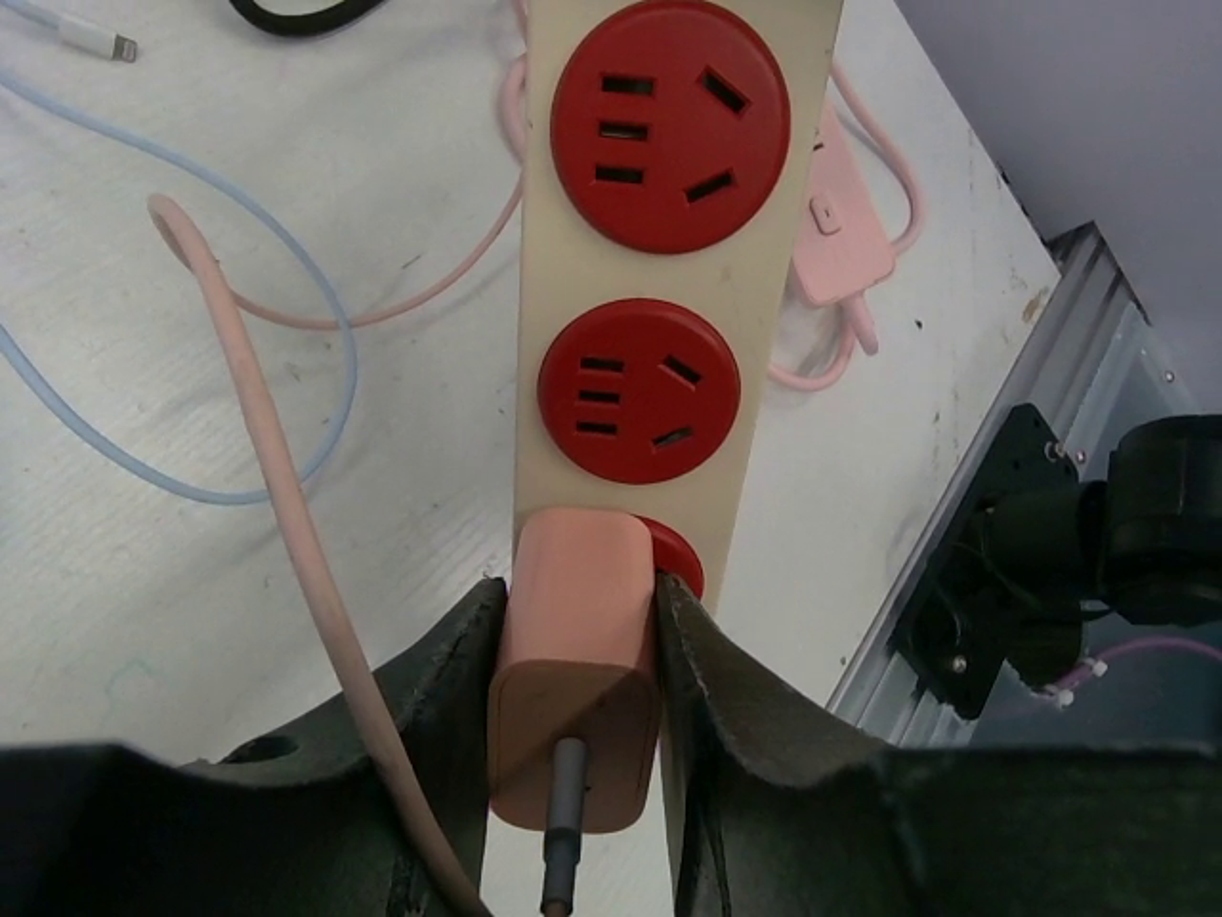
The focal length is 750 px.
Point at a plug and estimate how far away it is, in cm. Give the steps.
Location: (575, 677)
Endpoints: (499, 667), (656, 673)
Span in pixels = √((656 - 499)² + (673 - 667)²) = 157 px
Actual span ≈ 2.5 cm
Distance from the camera = focal length · actual span / span in pixels = 750 · 2.5 / 157 = 11.9 cm
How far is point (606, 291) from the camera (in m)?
0.12
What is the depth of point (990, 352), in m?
0.48
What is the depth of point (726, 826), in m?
0.07
